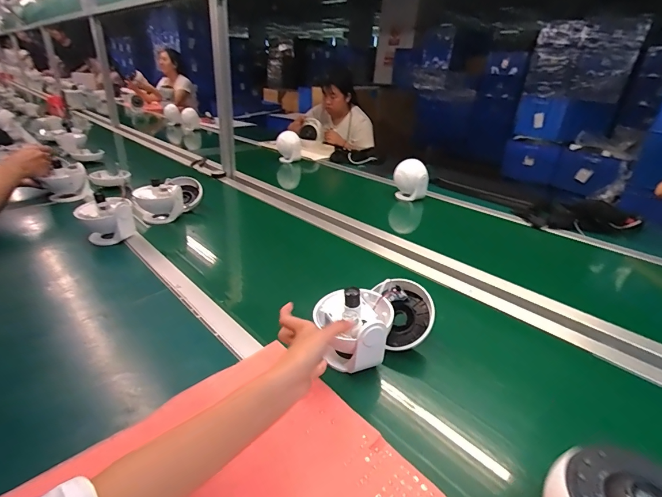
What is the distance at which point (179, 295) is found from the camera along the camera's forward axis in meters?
0.67

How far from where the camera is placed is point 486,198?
1256 millimetres

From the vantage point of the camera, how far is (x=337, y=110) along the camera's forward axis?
204.4 centimetres

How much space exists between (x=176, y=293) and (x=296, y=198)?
559 millimetres

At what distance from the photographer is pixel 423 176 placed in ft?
4.03

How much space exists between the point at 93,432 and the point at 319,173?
1.83 meters

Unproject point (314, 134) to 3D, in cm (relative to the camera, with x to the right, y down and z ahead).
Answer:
(-8.7, -60.5, 191.8)

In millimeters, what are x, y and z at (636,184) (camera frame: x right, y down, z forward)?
(1590, -333, 1904)

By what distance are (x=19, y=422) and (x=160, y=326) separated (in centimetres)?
25.0

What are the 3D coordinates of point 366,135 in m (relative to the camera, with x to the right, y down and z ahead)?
(0.210, -0.659, 2.117)

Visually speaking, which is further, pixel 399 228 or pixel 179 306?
pixel 399 228

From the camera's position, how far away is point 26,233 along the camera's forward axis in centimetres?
91.4

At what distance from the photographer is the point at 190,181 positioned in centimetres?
105.4

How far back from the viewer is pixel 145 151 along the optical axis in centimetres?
167.2

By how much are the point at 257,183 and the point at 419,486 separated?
1.09 meters

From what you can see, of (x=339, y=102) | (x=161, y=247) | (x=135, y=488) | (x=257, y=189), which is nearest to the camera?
(x=135, y=488)

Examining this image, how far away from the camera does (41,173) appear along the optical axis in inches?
40.45

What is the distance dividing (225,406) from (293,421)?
12.7 cm

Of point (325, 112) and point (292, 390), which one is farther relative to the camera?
point (325, 112)

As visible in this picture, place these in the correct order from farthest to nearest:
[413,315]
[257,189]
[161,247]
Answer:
[257,189]
[161,247]
[413,315]

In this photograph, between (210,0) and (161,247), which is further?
(210,0)

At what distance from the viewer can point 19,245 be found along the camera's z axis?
0.89 meters

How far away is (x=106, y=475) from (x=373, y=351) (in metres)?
0.33
